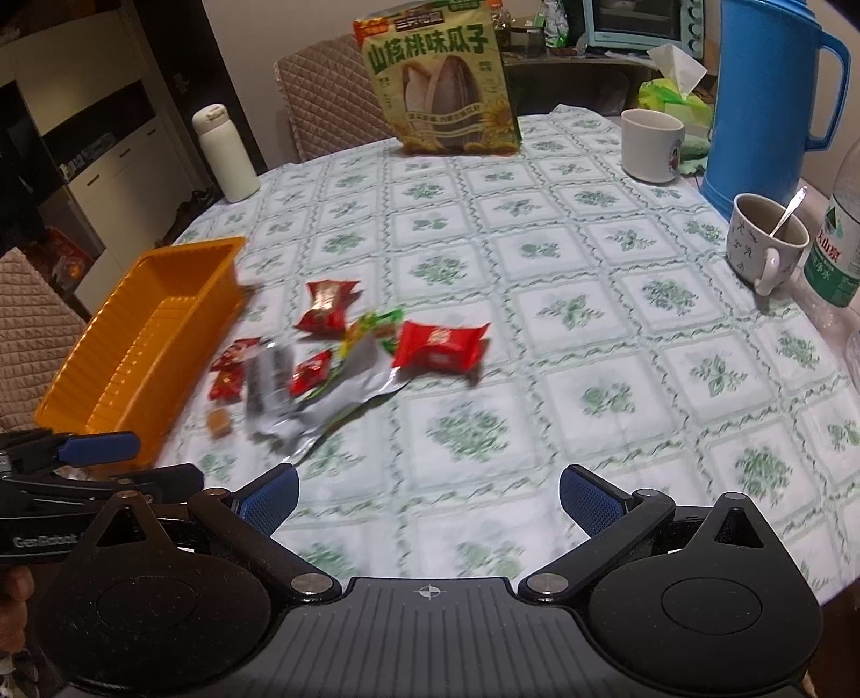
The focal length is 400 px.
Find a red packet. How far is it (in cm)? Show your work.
Position in the image: (438, 347)
Edges: (397, 341), (485, 350)
Size in pixels = √((485 − 397)² + (350 − 341)²) = 88 px
True size ≈ 6.8 cm
Depth = focal length × true size ÷ size in pixels = 400 × 6.8 ÷ 88 = 30.9 cm
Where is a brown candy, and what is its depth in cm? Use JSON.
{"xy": [219, 422], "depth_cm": 30.2}
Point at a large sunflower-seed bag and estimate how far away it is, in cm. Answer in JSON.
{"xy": [446, 81], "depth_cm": 43.6}
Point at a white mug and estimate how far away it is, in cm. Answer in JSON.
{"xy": [653, 145], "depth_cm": 37.5}
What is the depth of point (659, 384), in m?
0.258
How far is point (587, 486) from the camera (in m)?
0.112
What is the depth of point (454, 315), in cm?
33.6
